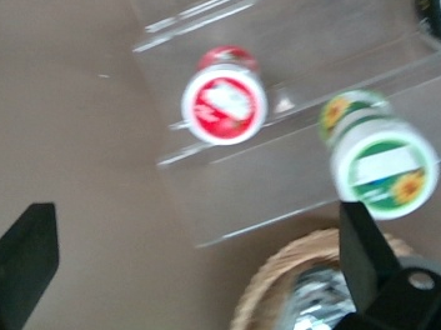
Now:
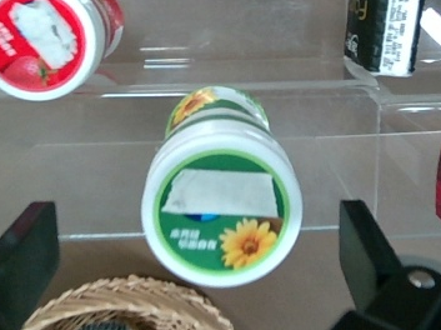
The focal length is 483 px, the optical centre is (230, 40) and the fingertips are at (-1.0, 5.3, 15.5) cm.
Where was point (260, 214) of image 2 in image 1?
[409, 169]
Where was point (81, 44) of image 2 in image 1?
[253, 99]
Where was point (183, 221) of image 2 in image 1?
[366, 187]
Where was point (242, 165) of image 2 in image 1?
[388, 146]
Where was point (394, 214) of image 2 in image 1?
out of view
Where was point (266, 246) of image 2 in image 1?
[420, 185]
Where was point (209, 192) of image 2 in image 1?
[375, 168]
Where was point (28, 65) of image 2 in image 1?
[226, 124]
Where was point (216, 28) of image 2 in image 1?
[320, 44]
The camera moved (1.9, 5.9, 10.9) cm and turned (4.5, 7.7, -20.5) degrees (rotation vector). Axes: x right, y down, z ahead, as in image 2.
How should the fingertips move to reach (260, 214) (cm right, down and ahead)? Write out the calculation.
In image 1: (409, 169)
Lens distortion: small
With the camera's turn undone = (409, 169) rotated by (-4.5, -7.7, 20.5) degrees = (282, 248)
Shift in y = 248 − 214 = 34 px
Pixels from centre = 248 − 40 = 208 px
Depth = (focal length × move down − pixels from centre × move ahead) ÷ shift = (483 × 5.9 − 208 × 10.9) ÷ 34 = (2849.7 − 2267.2) ÷ 34 = 582.5 ÷ 34 = 17.1 cm
Right of the camera = (x − centre x) × depth ÷ focal length = (260 − 230) × 17.1 ÷ 483 = 1.1 cm
Down from the camera = (y − centre y) × depth ÷ focal length = (214 − 40) × 17.1 ÷ 483 = 6.2 cm
From the fingertips = (right, down, depth) − fingertips = (1.1, 6.2, 17.1) − (-1.0, 5.3, 15.5) = (2.1, 0.9, 1.6) cm
If I closed now, would that point be between the fingertips? maybe
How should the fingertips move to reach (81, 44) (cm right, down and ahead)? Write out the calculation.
In image 1: (253, 99)
Lens distortion: small
With the camera's turn undone = (253, 99) rotated by (-4.5, -7.7, 20.5) degrees = (160, 130)
Shift in y = 130 − 44 = 86 px
Pixels from centre = 130 − 40 = 90 px
Depth = (focal length × move down − pixels from centre × move ahead) ÷ shift = (483 × 5.9 − 90 × 10.9) ÷ 86 = (2849.7 − 981) ÷ 86 = 1868.7 ÷ 86 = 21.7 cm
Right of the camera = (x − centre x) × depth ÷ focal length = (81 − 230) × 21.7 ÷ 483 = -6.7 cm
Down from the camera = (y − centre y) × depth ÷ focal length = (44 − 40) × 21.7 ÷ 483 = 0.2 cm
From the fingertips = (right, down, depth) − fingertips = (-6.7, 0.2, 21.7) − (-1.0, 5.3, 15.5) = (-5.7, -5.1, 6.2) cm
If I closed now, would that point be between the fingertips? no
